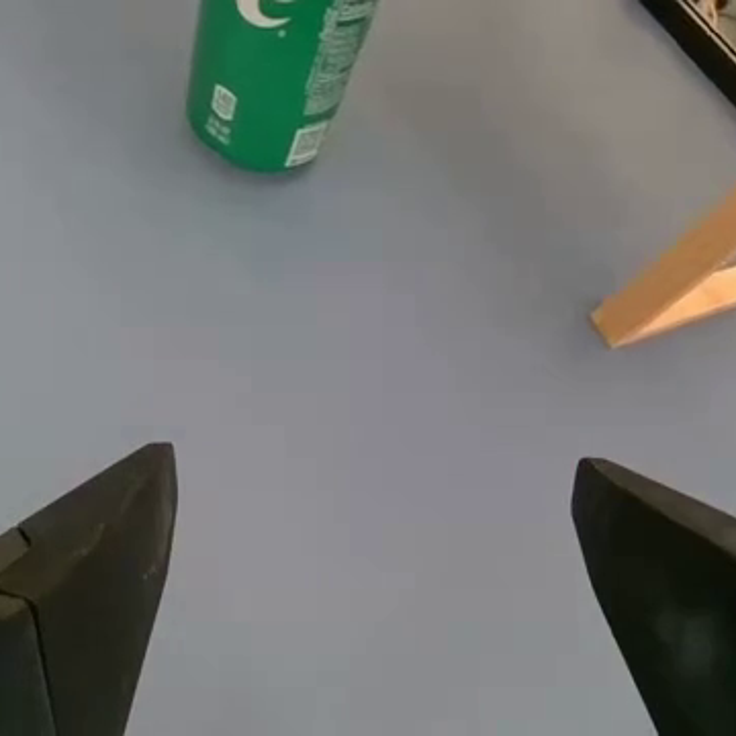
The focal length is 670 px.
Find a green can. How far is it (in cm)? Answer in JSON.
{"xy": [279, 48], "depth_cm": 25.4}
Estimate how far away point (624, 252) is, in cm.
36.6
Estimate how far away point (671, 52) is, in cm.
51.3
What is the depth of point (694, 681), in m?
0.078
